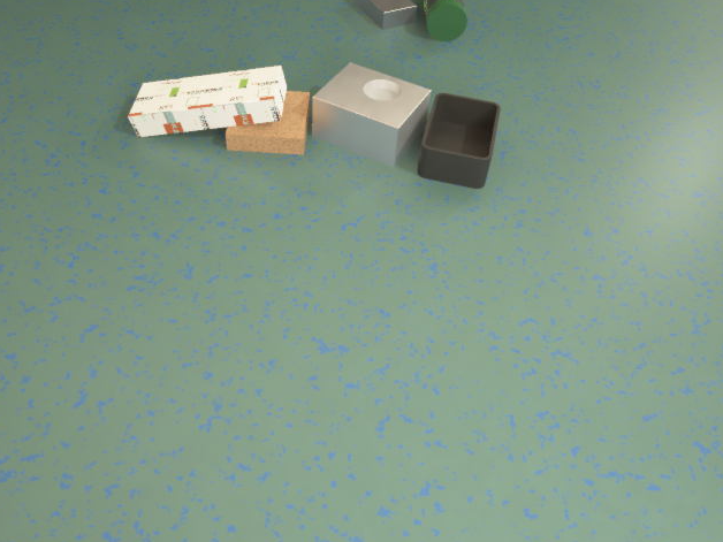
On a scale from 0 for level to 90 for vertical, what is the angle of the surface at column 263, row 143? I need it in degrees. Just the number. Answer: 90
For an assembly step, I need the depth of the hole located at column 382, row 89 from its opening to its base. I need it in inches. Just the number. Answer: 0.4
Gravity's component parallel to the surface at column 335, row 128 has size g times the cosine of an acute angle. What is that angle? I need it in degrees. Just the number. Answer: 0
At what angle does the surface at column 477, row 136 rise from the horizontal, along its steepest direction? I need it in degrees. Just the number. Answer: 0
